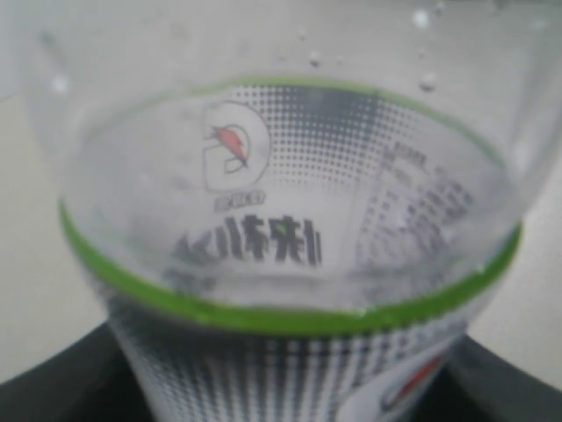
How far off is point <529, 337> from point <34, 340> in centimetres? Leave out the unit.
22.4
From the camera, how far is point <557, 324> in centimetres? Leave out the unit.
19.1
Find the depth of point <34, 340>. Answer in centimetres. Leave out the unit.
20.7
